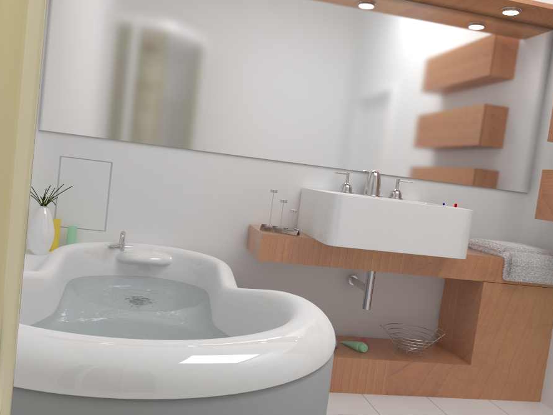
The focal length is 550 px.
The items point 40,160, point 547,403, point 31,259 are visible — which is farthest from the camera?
point 547,403

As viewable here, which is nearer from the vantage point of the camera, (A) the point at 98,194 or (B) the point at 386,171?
(A) the point at 98,194

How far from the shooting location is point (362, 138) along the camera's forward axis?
2859 mm

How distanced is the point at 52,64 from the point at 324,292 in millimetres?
1725

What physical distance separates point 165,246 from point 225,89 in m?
0.81

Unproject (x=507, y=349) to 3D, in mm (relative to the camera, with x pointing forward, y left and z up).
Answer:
(2739, -1139, -698)

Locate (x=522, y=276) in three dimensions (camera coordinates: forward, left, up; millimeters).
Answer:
(2674, -1180, -329)

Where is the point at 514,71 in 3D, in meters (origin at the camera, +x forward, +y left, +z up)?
(3.00, -1.27, 0.73)

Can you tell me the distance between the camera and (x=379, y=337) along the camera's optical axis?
2983 millimetres

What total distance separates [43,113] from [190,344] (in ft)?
6.33

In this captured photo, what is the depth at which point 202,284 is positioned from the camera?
8.02 ft

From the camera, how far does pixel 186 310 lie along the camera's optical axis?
2041mm

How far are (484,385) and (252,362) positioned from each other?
2.12 meters

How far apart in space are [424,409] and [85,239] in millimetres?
1769

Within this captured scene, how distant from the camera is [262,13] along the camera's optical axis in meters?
2.70

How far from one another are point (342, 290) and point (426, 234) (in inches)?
26.9

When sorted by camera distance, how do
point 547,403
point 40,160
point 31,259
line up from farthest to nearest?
point 547,403, point 40,160, point 31,259

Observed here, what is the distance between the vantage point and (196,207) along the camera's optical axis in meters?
2.72

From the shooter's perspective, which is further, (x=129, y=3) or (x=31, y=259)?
(x=129, y=3)

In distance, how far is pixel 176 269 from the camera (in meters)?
2.56

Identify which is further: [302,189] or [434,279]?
[434,279]

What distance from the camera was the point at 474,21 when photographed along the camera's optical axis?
293 cm

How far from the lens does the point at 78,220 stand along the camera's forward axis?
261 centimetres
